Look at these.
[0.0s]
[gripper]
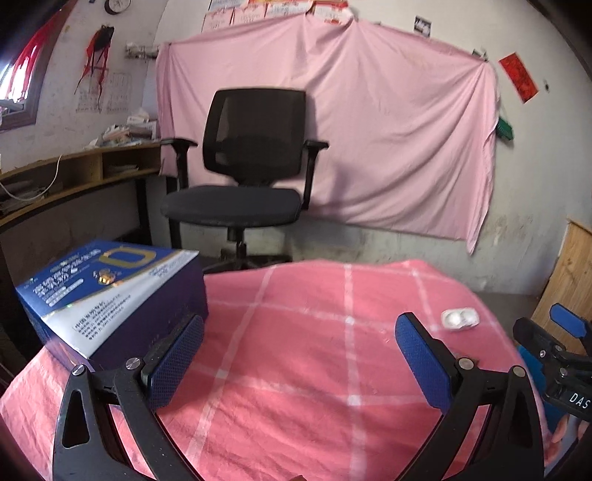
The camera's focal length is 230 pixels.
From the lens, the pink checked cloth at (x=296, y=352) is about 18.5 cm away.
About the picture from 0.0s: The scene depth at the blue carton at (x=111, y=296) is 11.9 cm.
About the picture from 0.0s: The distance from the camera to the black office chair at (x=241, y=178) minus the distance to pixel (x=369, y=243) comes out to -16.3 cm.
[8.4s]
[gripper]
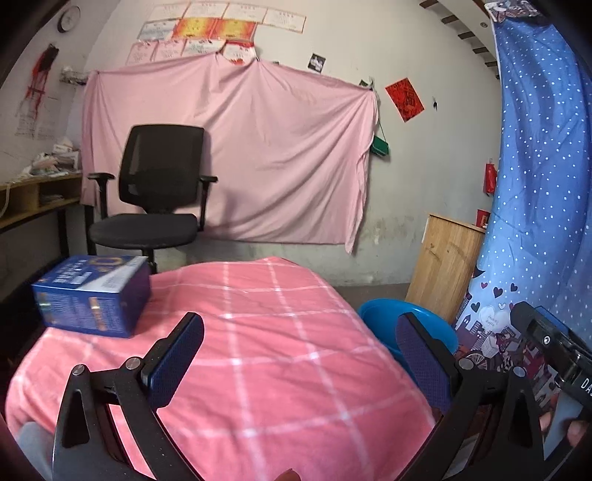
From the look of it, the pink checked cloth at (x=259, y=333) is 31.7 cm from the camera.
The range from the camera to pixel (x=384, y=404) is 21.5 cm.
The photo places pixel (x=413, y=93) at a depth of 140.2 cm.
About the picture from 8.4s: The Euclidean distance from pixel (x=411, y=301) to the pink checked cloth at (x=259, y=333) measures 87.9 cm.
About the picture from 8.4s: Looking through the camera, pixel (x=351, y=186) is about 144.7 cm away.
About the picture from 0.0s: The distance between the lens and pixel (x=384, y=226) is 112.5 cm.
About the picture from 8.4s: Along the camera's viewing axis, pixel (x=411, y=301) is 95.5 cm out.
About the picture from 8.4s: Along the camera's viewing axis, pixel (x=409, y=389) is 23.7 cm out.
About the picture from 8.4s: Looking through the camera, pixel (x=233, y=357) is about 26.5 cm away.
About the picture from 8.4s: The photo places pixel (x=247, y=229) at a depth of 134.3 cm.
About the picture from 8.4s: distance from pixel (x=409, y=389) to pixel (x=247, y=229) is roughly 123.3 cm
